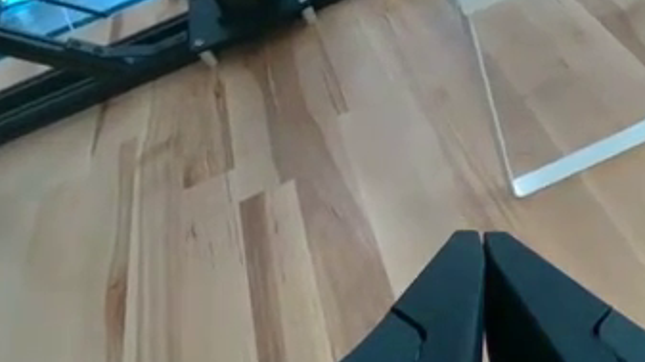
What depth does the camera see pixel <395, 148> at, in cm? 45.2 cm
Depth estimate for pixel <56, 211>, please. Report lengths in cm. 55.8 cm
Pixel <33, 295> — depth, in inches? 19.6 in
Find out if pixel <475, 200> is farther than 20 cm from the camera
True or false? True
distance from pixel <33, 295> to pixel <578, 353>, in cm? 50.0 cm
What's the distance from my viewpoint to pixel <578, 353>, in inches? 2.4 in
